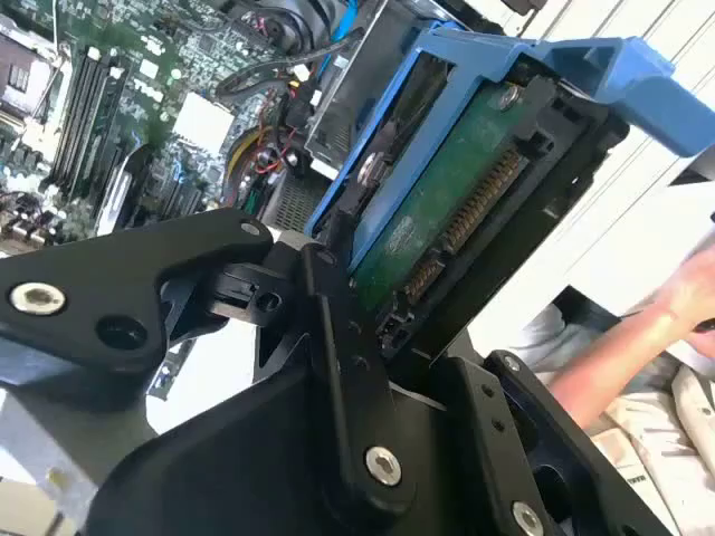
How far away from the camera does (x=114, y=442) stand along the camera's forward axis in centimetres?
6.3

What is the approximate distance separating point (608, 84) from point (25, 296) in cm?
9.9

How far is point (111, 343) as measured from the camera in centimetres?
6.7

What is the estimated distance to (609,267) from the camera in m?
0.627

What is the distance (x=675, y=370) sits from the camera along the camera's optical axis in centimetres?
79.5

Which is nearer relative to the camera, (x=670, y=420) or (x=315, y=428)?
(x=315, y=428)

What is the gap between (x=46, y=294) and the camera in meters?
0.066

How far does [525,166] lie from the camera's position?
3.46 inches

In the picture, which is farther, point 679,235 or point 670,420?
point 670,420

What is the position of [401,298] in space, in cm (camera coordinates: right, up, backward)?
(1.1, -0.8, -10.6)

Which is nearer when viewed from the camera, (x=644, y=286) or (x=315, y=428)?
(x=315, y=428)

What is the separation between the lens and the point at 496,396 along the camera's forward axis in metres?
0.095

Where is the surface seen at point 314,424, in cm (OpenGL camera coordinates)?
(-0.7, -2.6, -7.3)

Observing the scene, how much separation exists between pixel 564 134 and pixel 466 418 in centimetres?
5.9

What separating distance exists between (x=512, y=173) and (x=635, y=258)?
25.15 inches

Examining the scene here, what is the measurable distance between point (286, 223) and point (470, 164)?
237mm

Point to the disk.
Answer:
[447,212]

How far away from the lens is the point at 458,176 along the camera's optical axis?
0.102 m
